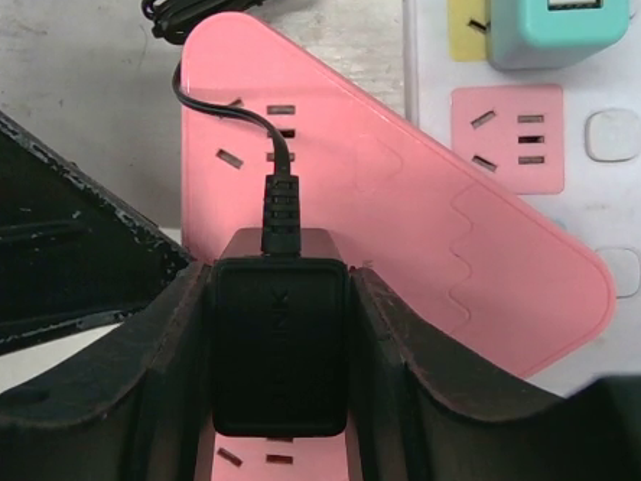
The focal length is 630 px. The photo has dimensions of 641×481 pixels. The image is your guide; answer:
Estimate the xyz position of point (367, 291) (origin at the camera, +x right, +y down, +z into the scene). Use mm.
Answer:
(9, 10, 123)

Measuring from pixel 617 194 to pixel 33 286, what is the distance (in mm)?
167

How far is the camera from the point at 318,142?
0.168 meters

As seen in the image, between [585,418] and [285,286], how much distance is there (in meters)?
0.091

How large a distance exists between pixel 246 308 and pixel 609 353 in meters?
0.128

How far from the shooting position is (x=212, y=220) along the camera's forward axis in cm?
17.3

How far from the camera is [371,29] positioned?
0.735 ft

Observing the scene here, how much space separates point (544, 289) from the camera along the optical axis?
0.167 meters

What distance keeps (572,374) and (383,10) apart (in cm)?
13.8

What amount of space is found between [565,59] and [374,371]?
4.29 inches

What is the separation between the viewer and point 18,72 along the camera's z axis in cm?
23.7

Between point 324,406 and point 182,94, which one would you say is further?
point 182,94

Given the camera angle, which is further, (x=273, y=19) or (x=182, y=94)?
(x=273, y=19)

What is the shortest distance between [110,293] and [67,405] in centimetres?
8.0

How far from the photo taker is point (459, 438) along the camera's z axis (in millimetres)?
53

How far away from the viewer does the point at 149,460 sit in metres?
0.077

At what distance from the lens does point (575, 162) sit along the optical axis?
19.4 centimetres

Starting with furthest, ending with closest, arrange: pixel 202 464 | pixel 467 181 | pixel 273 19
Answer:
pixel 273 19, pixel 467 181, pixel 202 464

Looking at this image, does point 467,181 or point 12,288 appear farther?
point 467,181

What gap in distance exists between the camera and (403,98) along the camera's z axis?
0.226 meters

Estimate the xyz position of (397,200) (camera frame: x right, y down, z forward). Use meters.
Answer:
(0.020, -0.011, 0.168)

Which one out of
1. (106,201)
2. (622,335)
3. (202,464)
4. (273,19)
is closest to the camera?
(202,464)

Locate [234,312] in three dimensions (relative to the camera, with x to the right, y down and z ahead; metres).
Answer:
(-0.017, 0.014, 0.127)
